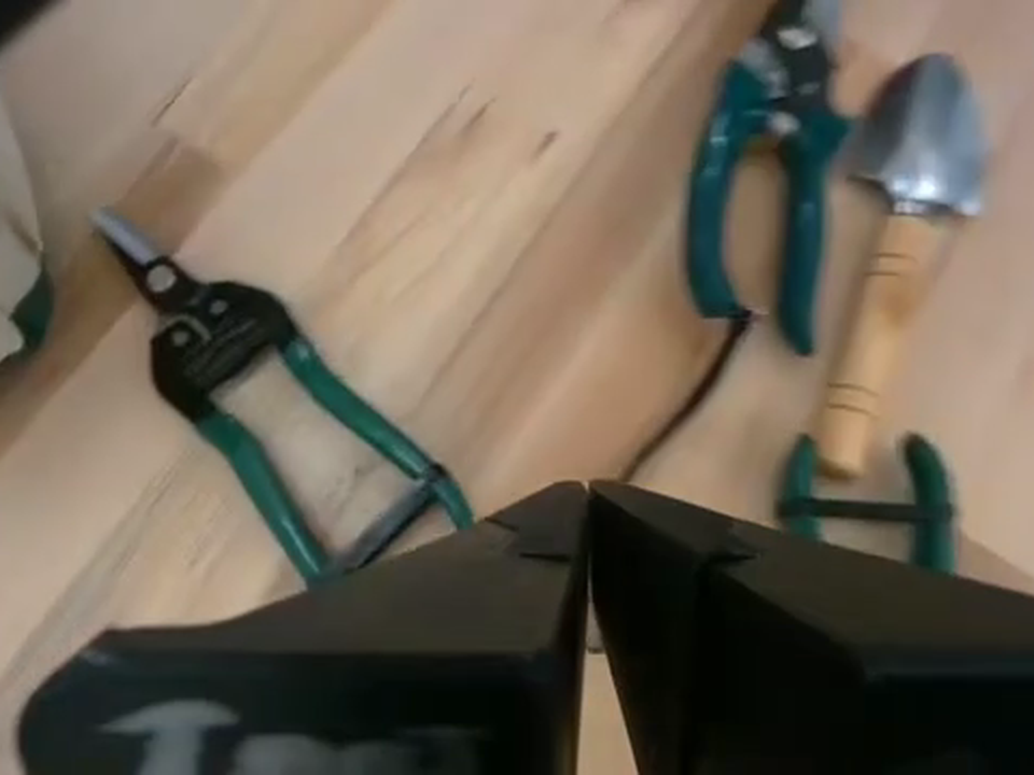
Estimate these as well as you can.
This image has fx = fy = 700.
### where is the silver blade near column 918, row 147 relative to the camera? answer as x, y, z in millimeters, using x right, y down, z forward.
(144, -90, 253)

